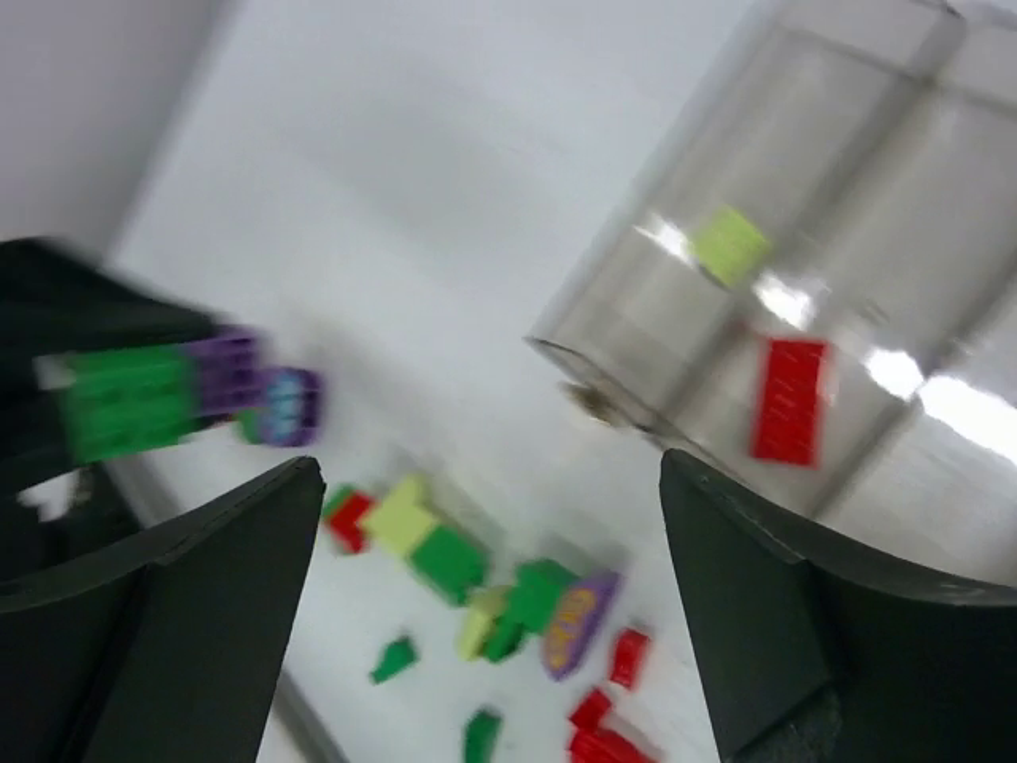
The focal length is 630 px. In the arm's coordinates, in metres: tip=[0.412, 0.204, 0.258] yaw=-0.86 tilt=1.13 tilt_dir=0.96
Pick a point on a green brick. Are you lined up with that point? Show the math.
Green brick: at (447, 560)
Spot straight below the gripper: (701, 487)
Error right in the picture ≈ -0.149 m
Error up in the picture ≈ -0.040 m
Picture right, in the arm's axes = (cos(yaw), sin(yaw)) = (cos(-0.86), sin(-0.86)) = (0.652, -0.758)
Picture up, in the arm's axes = (-sin(yaw), cos(yaw)) = (0.758, 0.652)
Move = error right * picture right + error up * picture up = -0.149 * (0.652, -0.758) + (-0.040) * (0.758, 0.652) = (-0.127, 0.087) m
New position = tip + move = (0.412, 0.204) + (-0.127, 0.087) = (0.285, 0.291) m
Distance to move = sqrt((-0.127)^2 + 0.087^2) = 0.154 m
Lined up (within 0.02 m)? 0.154 >= 0.02, so no
